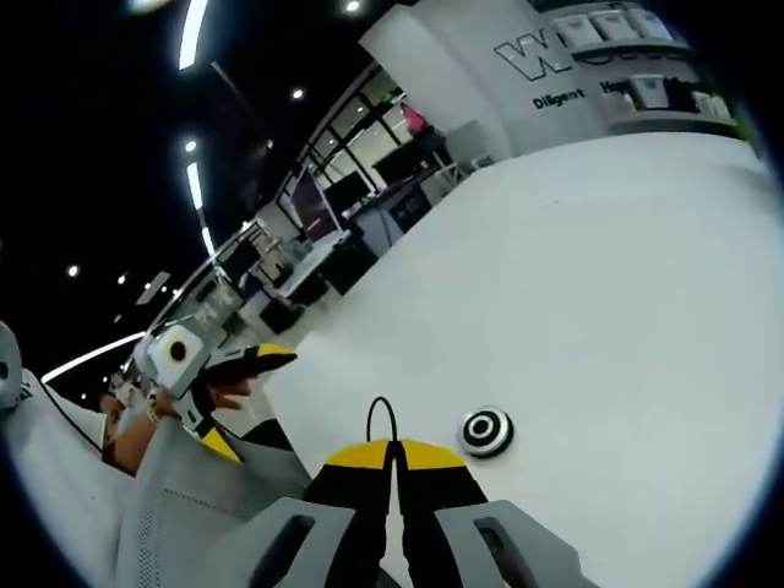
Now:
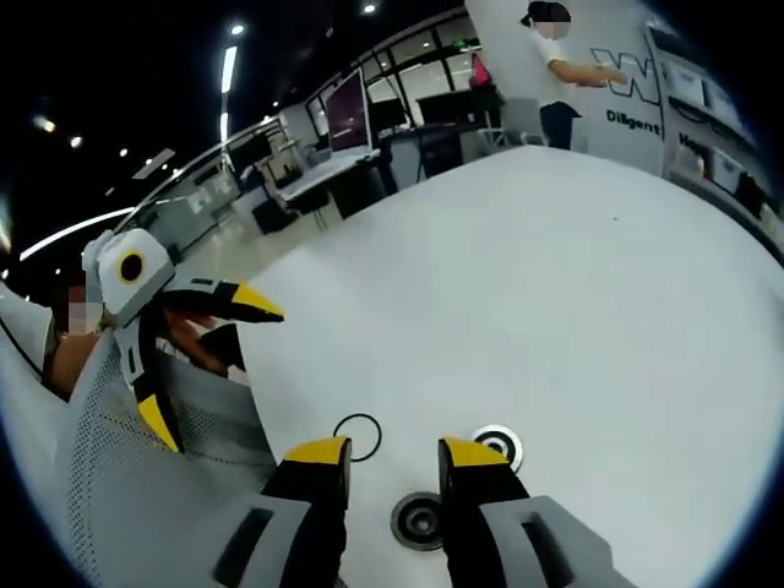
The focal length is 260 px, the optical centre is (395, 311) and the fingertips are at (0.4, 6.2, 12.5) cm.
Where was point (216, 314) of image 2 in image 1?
[248, 374]
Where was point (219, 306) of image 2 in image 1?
[249, 366]
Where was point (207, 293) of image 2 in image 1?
[238, 359]
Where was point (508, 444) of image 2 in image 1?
[493, 417]
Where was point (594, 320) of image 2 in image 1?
[553, 297]
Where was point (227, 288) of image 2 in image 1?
[252, 350]
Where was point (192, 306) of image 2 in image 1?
[229, 377]
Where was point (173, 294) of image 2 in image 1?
[213, 369]
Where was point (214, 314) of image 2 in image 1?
[247, 375]
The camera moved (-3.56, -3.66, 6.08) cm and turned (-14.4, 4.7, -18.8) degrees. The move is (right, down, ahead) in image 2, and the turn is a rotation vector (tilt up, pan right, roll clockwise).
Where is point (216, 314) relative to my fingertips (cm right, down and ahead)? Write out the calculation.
Match in image 1: (248, 374)
Lens distortion: too large to triangulate
Depth ≈ 19.2 cm
Right of the camera ≈ -16.0 cm
Down from the camera ≈ 0.2 cm
From the fingertips = (right, down, depth) − fingertips = (-16.0, 0.2, 19.2) − (0.4, 6.2, 12.5) = (-16.4, -6.0, 6.7) cm
Is that point where the fingertips would close? no
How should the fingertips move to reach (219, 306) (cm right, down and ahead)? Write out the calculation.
Match in image 1: (249, 366)
Lens distortion: too large to triangulate
Depth ≈ 18.4 cm
Right of the camera ≈ -14.9 cm
Down from the camera ≈ -0.4 cm
From the fingertips = (right, down, depth) − fingertips = (-14.9, -0.4, 18.4) − (0.4, 6.2, 12.5) = (-15.3, -6.6, 5.9) cm
Is that point where the fingertips would close? no
